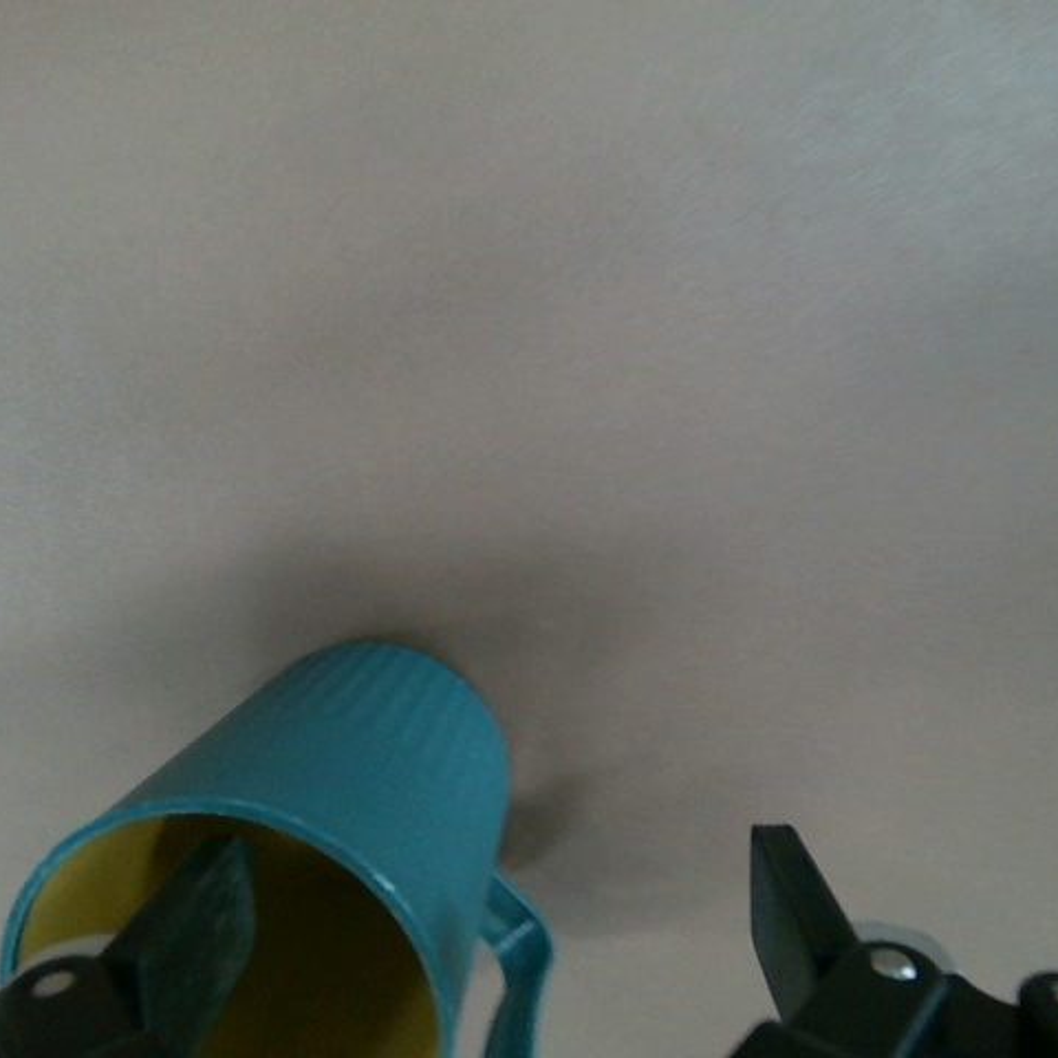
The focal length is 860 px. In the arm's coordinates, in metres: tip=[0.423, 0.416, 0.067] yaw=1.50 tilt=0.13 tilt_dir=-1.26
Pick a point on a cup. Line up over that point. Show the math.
Cup: pixel (325, 829)
Spot straight below the gripper: (545, 713)
Offset right in the image ≈ -0.024 m
Offset up in the image ≈ 0.015 m, ignoring height (the point only appears below the landing spot because of the viewpoint)
Image right, in the arm's axes = (cos(yaw), sin(yaw)) = (cos(1.50), sin(1.50)) = (0.071, 0.997)
Image up, in the arm's axes = (-sin(yaw), cos(yaw)) = (-0.997, 0.071)
Move = offset right × image right + offset up × image up = -0.024 × (0.071, 0.997) + 0.015 × (-0.997, 0.071) = (-0.017, -0.023) m
New position = tip + move = (0.423, 0.416) + (-0.017, -0.023) = (0.406, 0.393) m
Length of the move = √((-0.017)² + (-0.023)²) = 0.029 m
Lined up to begin with (within 0.02 m)? 0.029 ≥ 0.02, so no
